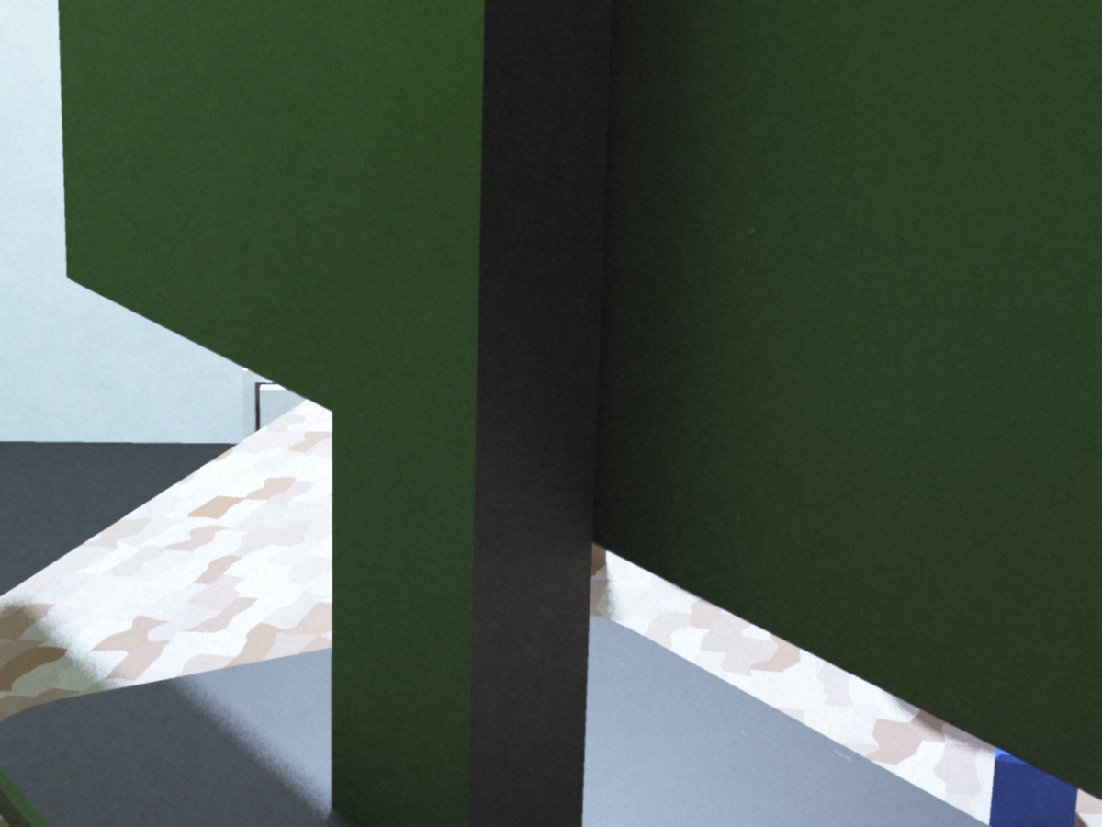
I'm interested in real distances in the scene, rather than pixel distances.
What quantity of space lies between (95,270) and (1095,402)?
37.3cm

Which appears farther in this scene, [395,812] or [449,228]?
[395,812]

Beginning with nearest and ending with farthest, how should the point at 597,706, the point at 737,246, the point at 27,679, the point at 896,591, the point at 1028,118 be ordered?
1. the point at 1028,118
2. the point at 896,591
3. the point at 737,246
4. the point at 597,706
5. the point at 27,679

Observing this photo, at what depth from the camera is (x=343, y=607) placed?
406 millimetres

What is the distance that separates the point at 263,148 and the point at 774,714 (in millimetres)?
176

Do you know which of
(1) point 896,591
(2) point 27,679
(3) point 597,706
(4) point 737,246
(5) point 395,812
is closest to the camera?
(1) point 896,591

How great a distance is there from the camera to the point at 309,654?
0.503 metres

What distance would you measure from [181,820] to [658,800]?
0.321ft

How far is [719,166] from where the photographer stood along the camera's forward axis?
0.331 m

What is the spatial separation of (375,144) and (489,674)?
98 millimetres

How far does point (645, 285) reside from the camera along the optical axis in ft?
1.156

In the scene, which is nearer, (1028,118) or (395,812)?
(1028,118)

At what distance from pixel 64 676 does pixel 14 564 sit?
8.481 feet

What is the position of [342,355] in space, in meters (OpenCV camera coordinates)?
(-0.040, -0.011, 0.394)

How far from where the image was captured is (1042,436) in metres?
0.277

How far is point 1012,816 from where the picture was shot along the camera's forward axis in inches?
17.32

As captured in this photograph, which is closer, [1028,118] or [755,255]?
[1028,118]

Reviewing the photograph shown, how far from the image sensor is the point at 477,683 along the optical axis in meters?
0.366

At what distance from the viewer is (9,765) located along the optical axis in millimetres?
437

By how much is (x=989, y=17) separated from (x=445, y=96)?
0.106m

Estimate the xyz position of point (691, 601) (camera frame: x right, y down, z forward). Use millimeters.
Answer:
(39, 53, 578)

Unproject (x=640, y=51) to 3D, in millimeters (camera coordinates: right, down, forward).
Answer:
(15, -61, 346)

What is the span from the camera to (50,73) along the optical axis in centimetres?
348.9
